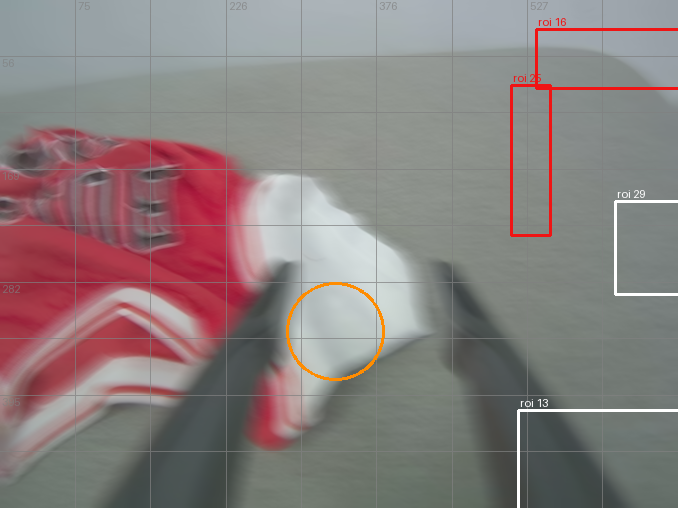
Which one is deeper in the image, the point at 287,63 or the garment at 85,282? The point at 287,63.
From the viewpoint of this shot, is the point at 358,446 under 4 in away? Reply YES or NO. NO.
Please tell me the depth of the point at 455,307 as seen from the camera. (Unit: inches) 3.4 in.
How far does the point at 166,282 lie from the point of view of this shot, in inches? 7.7 in.
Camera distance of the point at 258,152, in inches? 11.2 in.
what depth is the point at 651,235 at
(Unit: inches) 8.0 in.
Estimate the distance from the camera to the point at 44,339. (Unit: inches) 8.2 in.
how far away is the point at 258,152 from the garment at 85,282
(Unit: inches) 5.9 in.
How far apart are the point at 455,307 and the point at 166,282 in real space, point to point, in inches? 6.5 in.
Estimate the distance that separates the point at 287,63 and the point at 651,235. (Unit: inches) 15.2 in.
